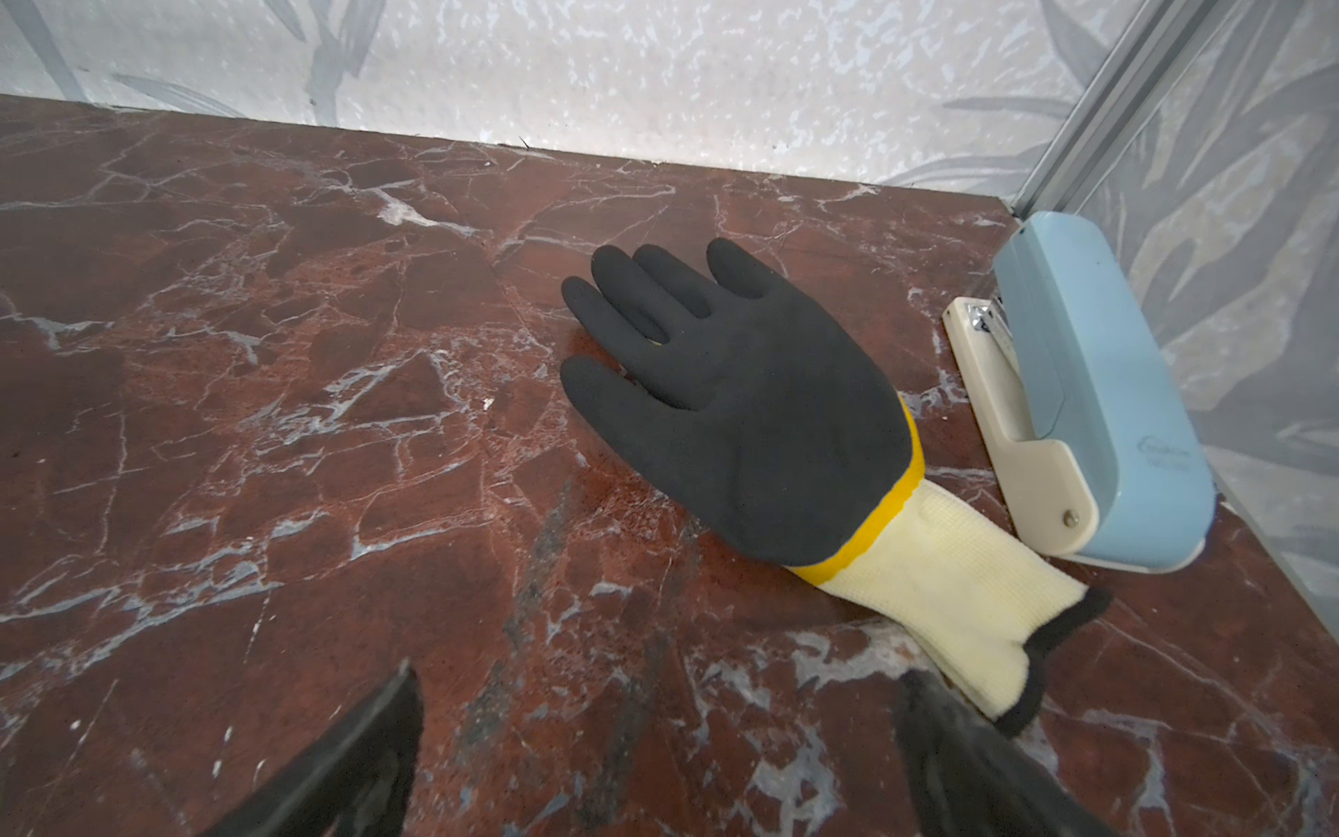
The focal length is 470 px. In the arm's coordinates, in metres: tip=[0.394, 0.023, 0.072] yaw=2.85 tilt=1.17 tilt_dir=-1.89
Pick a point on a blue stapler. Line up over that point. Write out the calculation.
Blue stapler: pixel (1086, 405)
Where the gripper would land: (633, 745)
Gap right in the picture ≈ 0.166 m
Gap up in the picture ≈ 0.095 m
Picture right, in the arm's axes = (cos(yaw), sin(yaw)) = (cos(2.85), sin(2.85)) = (-0.958, 0.287)
Picture up, in the arm's axes = (-sin(yaw), cos(yaw)) = (-0.287, -0.958)
Move = gap right * picture right + gap up * picture up = 0.166 * (-0.958, 0.287) + 0.095 * (-0.287, -0.958) = (-0.186, -0.043) m
Target = tip + move = (0.394, 0.023) + (-0.186, -0.043) = (0.208, -0.020) m
Distance to move = sqrt((-0.186)^2 + (-0.043)^2) = 0.191 m
Lined up before moving (within 0.02 m)? 0.191 >= 0.02, so no
